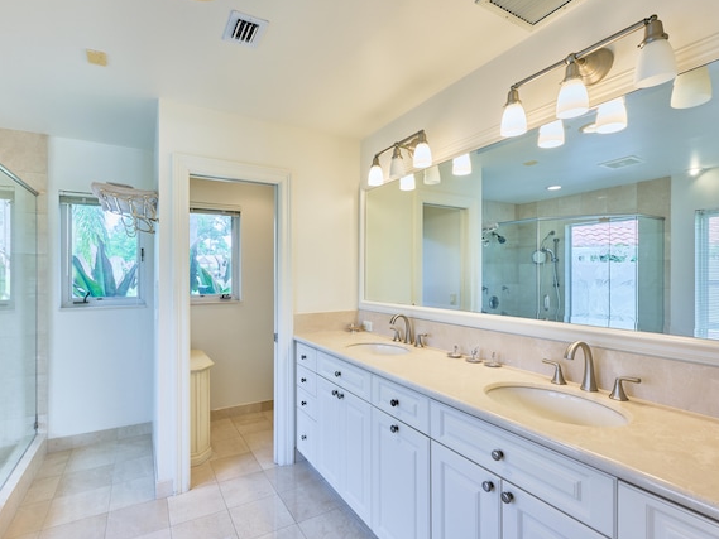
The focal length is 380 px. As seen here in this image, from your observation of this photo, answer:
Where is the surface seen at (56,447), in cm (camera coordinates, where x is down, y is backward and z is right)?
(137, -290, -233)

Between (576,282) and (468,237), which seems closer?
(576,282)

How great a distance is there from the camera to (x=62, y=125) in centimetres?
267

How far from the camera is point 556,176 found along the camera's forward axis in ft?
5.50

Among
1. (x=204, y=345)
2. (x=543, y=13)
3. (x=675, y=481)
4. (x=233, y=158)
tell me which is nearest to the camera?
(x=675, y=481)

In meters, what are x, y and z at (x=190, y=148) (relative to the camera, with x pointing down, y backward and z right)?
(-0.76, -2.37, -1.06)

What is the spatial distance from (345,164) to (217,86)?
1.09 m

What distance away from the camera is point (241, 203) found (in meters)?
3.61

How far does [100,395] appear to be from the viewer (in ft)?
10.0

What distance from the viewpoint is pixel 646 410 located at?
48.4 inches

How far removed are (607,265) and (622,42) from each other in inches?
32.0

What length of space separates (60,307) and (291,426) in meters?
2.02

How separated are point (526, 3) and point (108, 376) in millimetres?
3663

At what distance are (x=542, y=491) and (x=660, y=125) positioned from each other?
1.26 metres

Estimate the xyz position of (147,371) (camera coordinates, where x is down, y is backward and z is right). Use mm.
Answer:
(870, -3219, -1807)

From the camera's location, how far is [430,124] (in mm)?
2280

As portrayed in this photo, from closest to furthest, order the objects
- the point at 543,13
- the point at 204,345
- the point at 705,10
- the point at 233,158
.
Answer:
the point at 705,10
the point at 543,13
the point at 233,158
the point at 204,345

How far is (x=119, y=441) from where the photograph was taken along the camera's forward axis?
10.2ft

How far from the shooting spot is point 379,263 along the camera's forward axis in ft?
9.22

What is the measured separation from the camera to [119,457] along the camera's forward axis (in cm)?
282

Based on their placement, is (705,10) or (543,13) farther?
(543,13)

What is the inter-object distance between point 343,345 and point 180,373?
3.34 ft

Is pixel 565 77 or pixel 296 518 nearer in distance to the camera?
pixel 565 77
